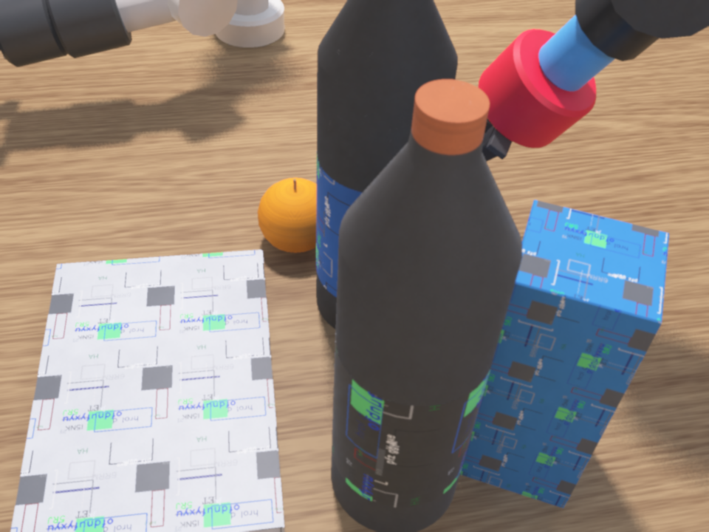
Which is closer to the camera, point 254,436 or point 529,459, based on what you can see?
point 529,459

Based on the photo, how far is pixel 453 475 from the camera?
0.47 meters

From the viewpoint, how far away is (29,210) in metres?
0.70

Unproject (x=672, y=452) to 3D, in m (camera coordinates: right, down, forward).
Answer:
(0.231, 0.136, 0.554)

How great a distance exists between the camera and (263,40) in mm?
898

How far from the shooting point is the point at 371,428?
1.375ft

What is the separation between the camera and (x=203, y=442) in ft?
1.71

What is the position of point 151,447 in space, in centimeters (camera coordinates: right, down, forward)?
(-13.7, 12.3, 51.6)

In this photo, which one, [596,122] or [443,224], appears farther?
[596,122]

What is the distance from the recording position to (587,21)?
49.7 cm

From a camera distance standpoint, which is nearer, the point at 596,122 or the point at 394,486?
the point at 394,486

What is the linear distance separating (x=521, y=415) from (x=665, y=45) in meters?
0.67

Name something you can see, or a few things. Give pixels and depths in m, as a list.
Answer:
- box (566, 349): 0.409 m

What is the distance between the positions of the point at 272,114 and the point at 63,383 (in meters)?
0.38

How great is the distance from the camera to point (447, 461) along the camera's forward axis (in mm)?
446

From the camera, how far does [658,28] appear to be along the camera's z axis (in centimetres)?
45.9

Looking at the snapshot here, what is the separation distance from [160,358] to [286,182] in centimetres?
18.6

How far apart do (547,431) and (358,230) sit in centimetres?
20.4
